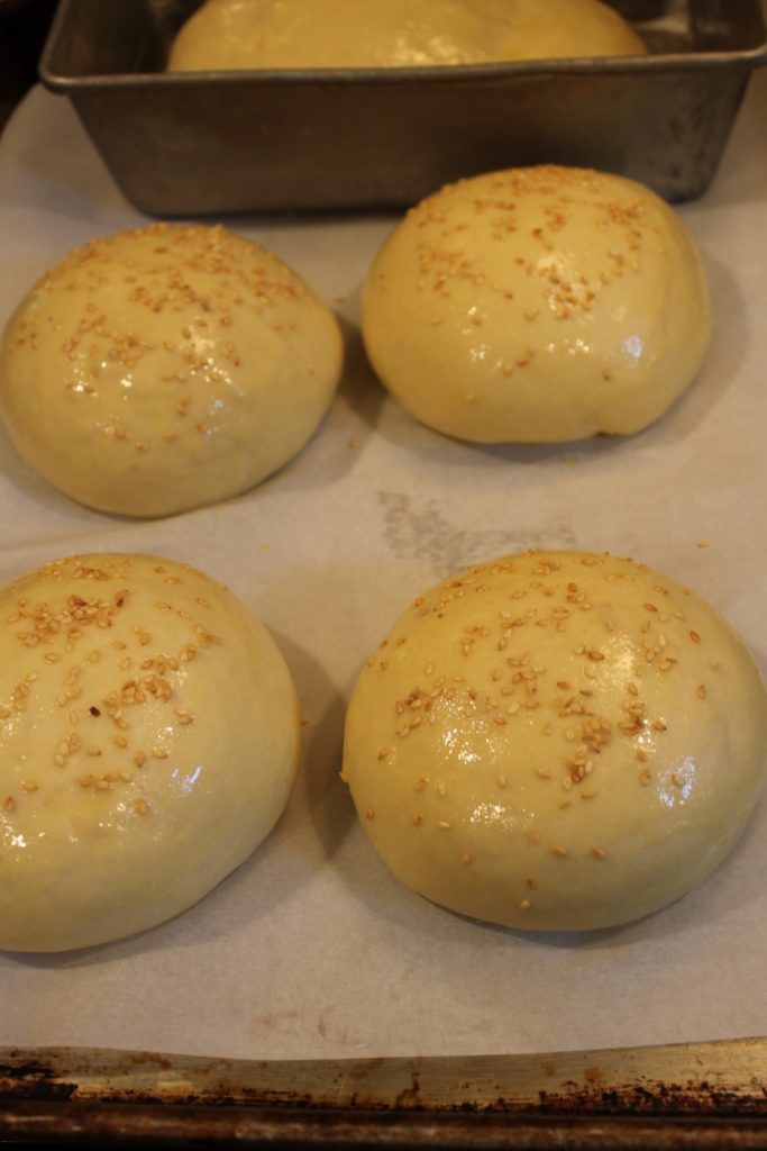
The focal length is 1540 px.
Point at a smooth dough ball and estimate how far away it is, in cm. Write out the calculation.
Location: (538, 307)
Opposite edges: (363, 318), (708, 297)
Size in pixels = sqrt((708 - 363)**2 + (318 - 297)**2) = 346 px
Real size ~ 9.3 cm
Depth = focal length * real size / size in pixels = 1540 * 9.3 / 346 = 41.4 cm
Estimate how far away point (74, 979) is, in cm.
35.6
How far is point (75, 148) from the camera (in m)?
0.50
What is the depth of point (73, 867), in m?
0.34
